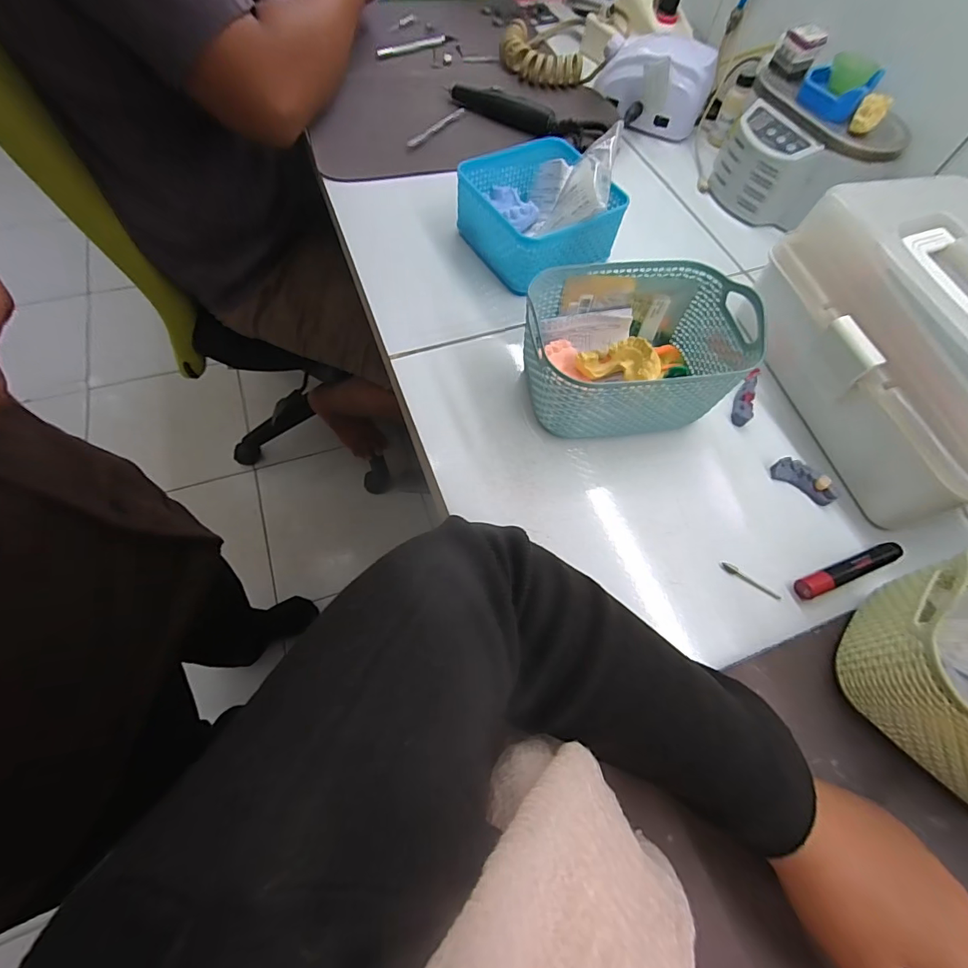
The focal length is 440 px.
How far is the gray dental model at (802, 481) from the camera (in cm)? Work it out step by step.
Opposite edges: (773, 463), (835, 498)
True span across the line of sight ≈ 5.9 cm
Span in the image = sqrt((835 - 773)^2 + (498 - 463)^2) = 71 px
Distance = focal length * true span / span in the image = 440 * 5.9 / 71 = 36.6 cm
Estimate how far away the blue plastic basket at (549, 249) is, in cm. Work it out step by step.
Opposite edges: (456, 204), (629, 204)
True span across the line of sight ≈ 17.5 cm
Span in the image = 629 - 456 = 173 px
Distance = focal length * true span / span in the image = 440 * 17.5 / 173 = 44.5 cm
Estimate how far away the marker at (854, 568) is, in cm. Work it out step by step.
Opposite edges: (795, 593), (901, 546)
True span across the line of sight ≈ 8.6 cm
Span in the image = sqrt((901 - 795)^2 + (593 - 546)^2) = 116 px
Distance = focal length * true span / span in the image = 440 * 8.6 / 116 = 32.6 cm
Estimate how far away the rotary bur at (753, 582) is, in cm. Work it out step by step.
Opposite edges: (720, 563), (781, 599)
True span across the line of sight ≈ 5.2 cm
Span in the image = sqrt((781 - 720)^2 + (599 - 563)^2) = 71 px
Distance = focal length * true span / span in the image = 440 * 5.2 / 71 = 32.2 cm
